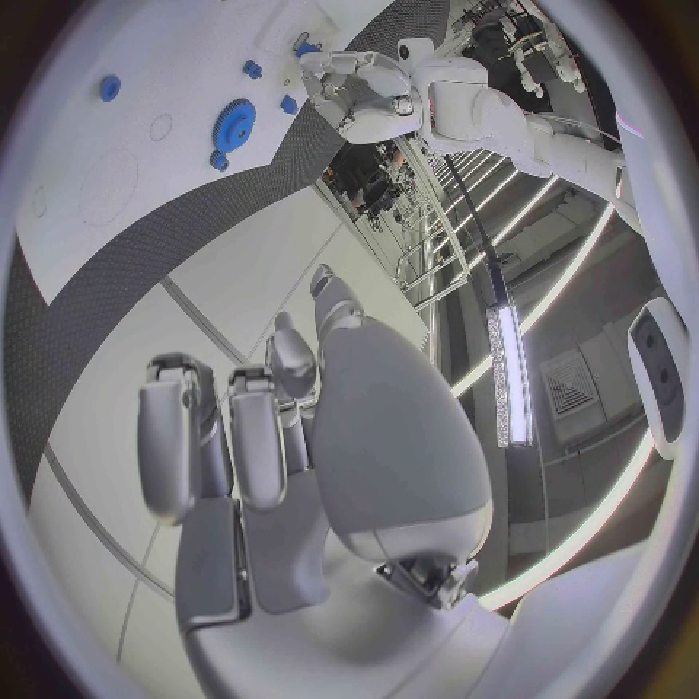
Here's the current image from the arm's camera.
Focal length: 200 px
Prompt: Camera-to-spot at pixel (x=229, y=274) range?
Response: 84.7 centimeters from the camera.

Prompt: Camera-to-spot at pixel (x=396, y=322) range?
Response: That's 136.0 centimeters.

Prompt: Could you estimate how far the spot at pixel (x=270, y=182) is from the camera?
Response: That's 36.9 centimeters.

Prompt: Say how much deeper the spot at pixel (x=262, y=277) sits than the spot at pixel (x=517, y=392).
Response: 52.2 centimeters farther.

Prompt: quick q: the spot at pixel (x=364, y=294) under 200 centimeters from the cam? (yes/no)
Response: yes

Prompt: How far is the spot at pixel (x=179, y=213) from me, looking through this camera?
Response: Its depth is about 19.0 centimeters.

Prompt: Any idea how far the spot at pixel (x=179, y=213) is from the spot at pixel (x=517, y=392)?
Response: That's roughly 81.7 centimeters.

